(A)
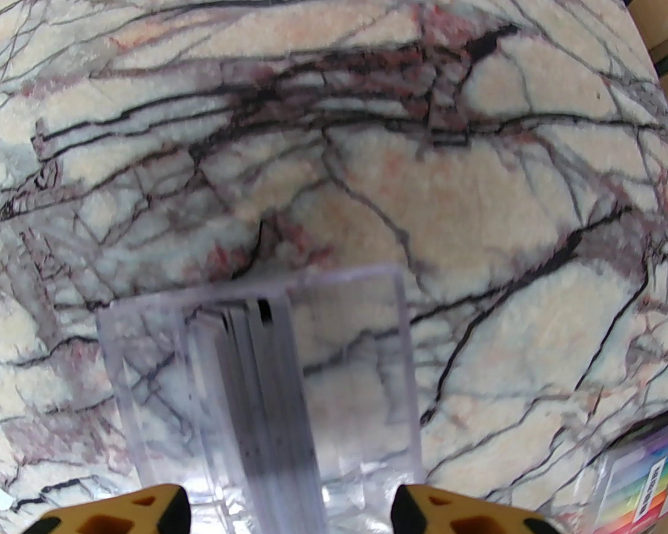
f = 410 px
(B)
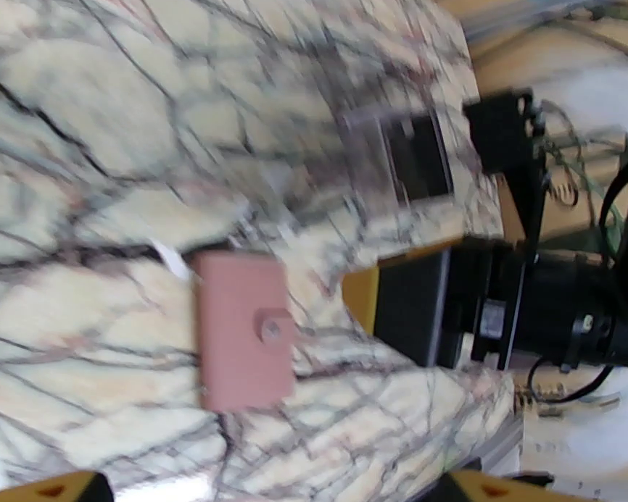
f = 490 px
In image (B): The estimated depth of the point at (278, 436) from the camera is 35.4cm.
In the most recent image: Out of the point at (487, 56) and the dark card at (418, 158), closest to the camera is the dark card at (418, 158).
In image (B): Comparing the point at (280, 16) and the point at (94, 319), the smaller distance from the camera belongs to the point at (94, 319).
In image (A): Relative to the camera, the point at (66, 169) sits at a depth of 16.2cm.
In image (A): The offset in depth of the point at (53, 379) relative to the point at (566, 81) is -2.9cm.
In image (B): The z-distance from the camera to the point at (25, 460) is 21.4cm.
